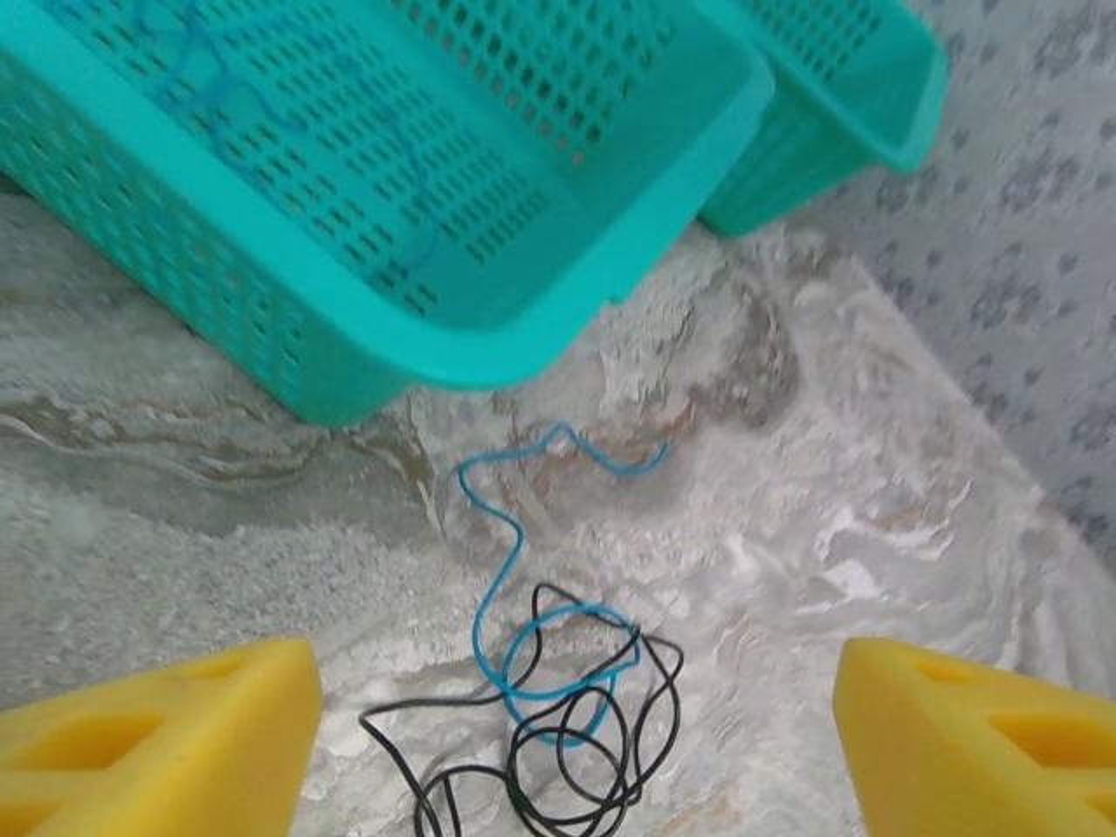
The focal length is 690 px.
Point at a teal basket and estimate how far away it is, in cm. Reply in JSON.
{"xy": [386, 196], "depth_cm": 29.1}
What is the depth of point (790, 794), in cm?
25.0
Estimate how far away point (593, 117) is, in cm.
32.9
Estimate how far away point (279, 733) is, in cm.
8.3
